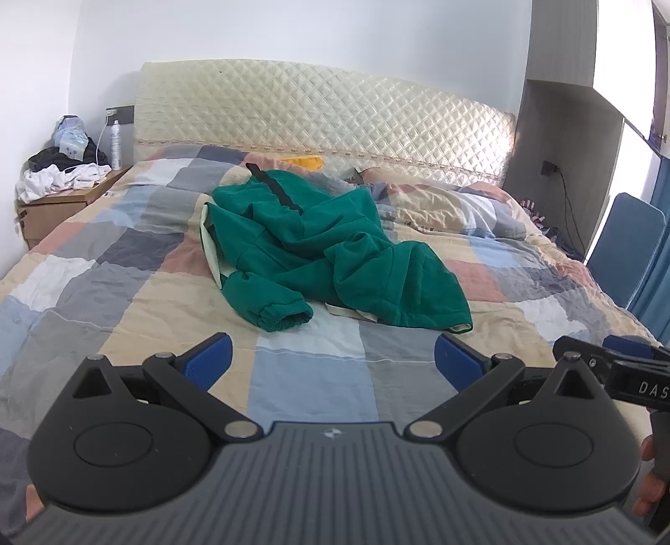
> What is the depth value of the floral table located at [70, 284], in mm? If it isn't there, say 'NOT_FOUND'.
NOT_FOUND
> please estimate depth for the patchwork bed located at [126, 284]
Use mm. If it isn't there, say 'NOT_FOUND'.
514 millimetres
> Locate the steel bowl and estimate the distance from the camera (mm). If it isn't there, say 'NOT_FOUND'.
NOT_FOUND
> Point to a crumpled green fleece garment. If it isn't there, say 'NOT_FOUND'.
[335, 260]
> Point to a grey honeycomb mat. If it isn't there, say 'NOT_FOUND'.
NOT_FOUND
